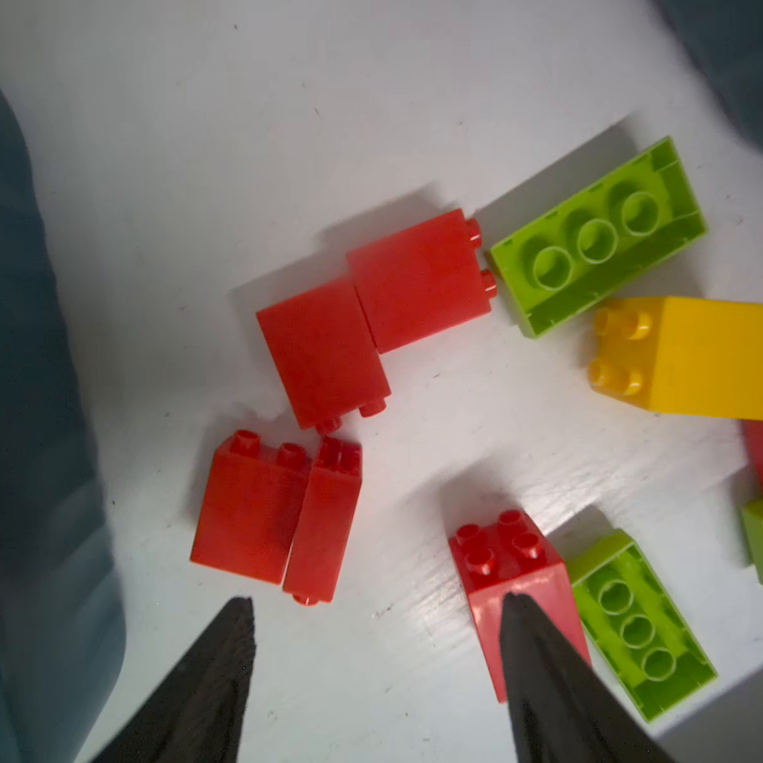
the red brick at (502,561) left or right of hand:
right
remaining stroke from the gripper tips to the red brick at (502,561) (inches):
1.5
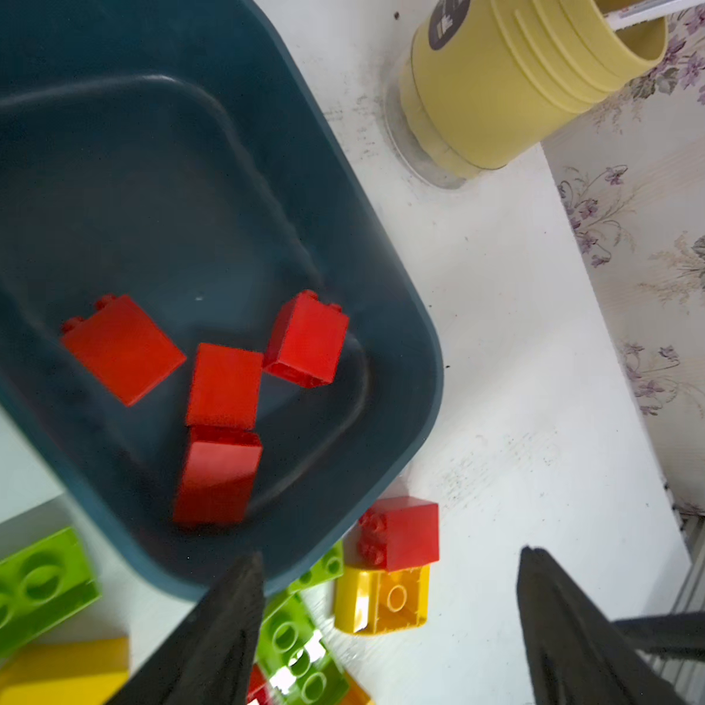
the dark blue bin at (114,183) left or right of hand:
left
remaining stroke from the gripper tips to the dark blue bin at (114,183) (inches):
6.1
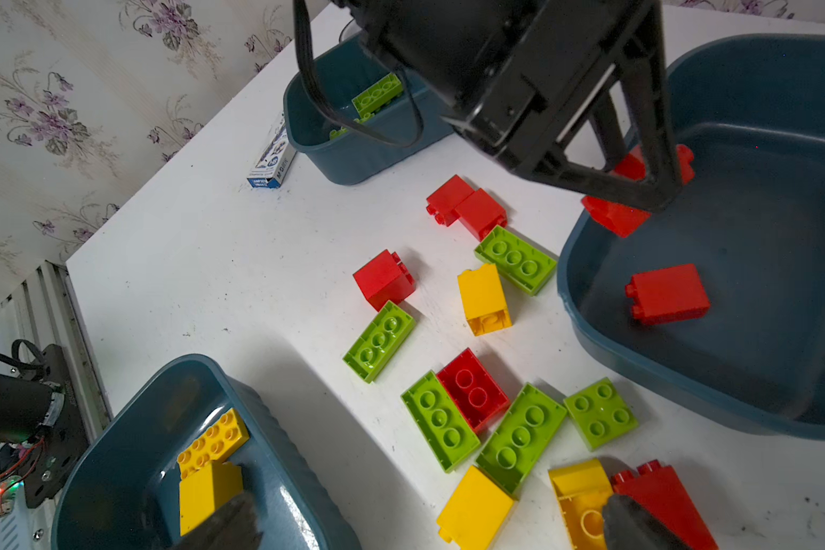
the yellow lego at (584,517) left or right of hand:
right
